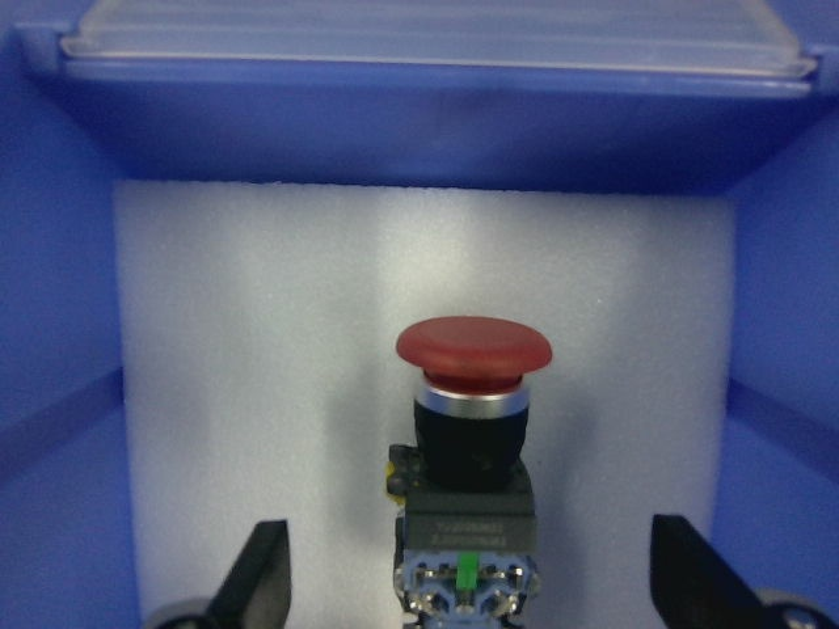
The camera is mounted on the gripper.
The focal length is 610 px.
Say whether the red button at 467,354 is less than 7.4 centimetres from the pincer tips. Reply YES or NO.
YES
